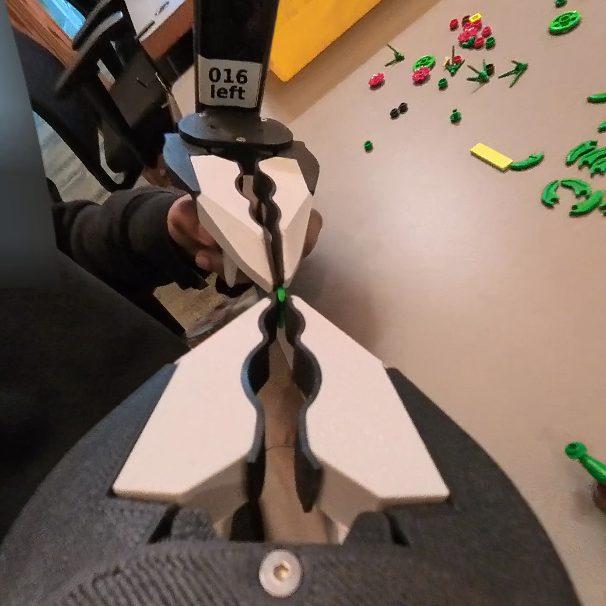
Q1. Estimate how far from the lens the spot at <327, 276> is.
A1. approximately 28.3 centimetres

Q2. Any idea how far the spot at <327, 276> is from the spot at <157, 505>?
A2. approximately 23.5 centimetres

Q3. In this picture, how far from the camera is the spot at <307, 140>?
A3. approximately 38.2 centimetres

